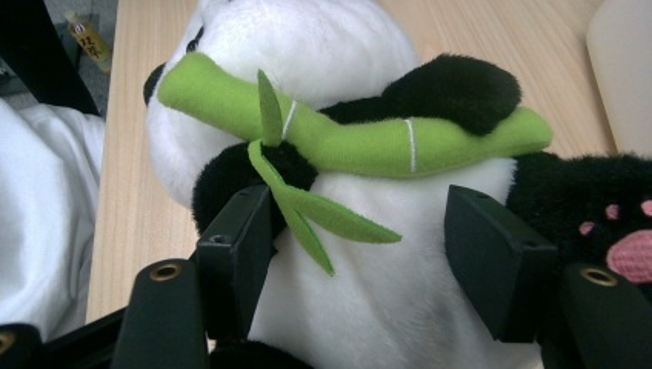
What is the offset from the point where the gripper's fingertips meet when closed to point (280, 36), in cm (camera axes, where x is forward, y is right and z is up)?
(0.7, -2.5, 6.0)

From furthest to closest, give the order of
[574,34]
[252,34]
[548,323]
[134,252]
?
1. [574,34]
2. [134,252]
3. [252,34]
4. [548,323]

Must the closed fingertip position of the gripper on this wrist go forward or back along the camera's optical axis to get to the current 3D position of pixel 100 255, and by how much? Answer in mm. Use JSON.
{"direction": "forward", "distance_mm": 82}

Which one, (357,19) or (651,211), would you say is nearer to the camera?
(651,211)

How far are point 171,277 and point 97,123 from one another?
0.367 meters

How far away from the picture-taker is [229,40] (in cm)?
11.8

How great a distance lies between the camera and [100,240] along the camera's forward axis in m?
0.198

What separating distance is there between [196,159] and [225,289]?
6.5cm

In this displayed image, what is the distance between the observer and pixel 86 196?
301 millimetres

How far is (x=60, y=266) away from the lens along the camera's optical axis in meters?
0.253

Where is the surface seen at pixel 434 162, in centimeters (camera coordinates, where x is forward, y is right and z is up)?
(8.8, 2.9, 0.6)

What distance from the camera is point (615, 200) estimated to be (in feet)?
0.265

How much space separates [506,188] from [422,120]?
2.9cm

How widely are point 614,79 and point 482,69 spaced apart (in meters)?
0.199

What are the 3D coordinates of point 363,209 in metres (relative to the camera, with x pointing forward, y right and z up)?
(0.088, 0.010, -0.007)

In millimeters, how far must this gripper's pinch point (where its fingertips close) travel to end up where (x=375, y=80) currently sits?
53

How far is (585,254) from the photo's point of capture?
71mm

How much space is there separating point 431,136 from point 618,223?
0.049 meters

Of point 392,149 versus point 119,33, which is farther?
point 119,33

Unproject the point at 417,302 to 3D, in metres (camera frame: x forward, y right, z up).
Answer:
(0.083, 0.023, -0.029)

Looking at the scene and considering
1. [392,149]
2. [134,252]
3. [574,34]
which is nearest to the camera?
[392,149]

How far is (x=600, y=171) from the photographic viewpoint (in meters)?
0.084

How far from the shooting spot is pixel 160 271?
0.065m

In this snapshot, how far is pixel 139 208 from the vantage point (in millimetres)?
207

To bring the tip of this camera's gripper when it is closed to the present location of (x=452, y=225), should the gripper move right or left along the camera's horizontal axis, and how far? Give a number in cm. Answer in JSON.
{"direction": "right", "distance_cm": 2.5}

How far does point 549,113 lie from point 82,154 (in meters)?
0.401

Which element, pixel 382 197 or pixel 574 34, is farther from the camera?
pixel 574 34
